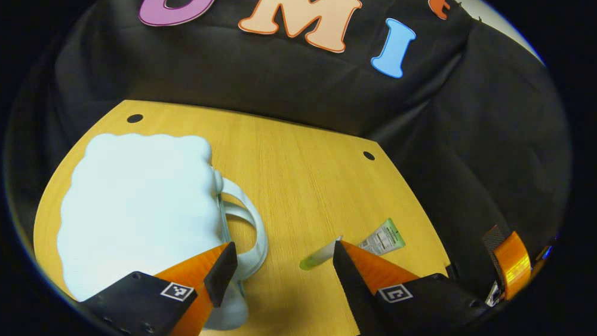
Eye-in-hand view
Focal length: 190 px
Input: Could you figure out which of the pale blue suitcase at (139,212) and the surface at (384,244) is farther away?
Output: The surface at (384,244) is further away.
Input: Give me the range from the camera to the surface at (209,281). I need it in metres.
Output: Looks like 0.080 metres.
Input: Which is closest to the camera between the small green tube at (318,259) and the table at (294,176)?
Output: The small green tube is the nearer one.
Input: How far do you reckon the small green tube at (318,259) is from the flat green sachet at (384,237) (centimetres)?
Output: Best guess: 10.8 centimetres.
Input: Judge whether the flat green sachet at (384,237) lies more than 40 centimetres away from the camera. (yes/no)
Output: no
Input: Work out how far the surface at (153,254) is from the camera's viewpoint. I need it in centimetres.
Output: Roughly 10.2 centimetres from the viewpoint.
